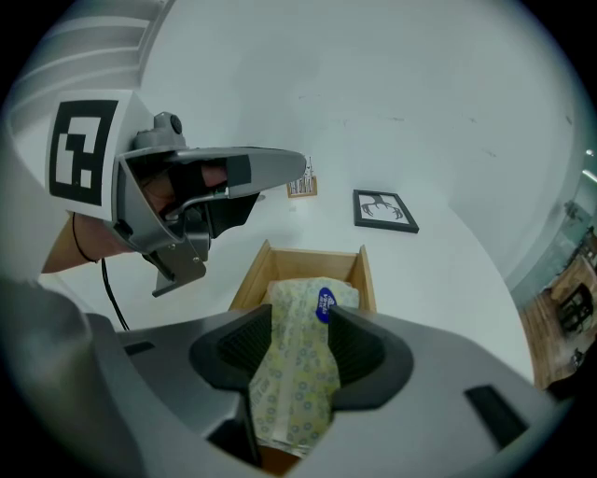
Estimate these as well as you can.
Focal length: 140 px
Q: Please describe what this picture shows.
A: A fisheye view shows a gripper's jaws around a pale patterned package with a blue label at an open wooden box, with a second hand-held gripper bearing a black-and-white marker at the left and a framed picture on the white surface behind.
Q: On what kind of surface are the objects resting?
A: The objects are resting on a smooth white tabletop.
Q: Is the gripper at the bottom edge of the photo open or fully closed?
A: Partly open, around a package.
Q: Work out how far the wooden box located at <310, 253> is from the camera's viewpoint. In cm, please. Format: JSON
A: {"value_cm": 17.3}
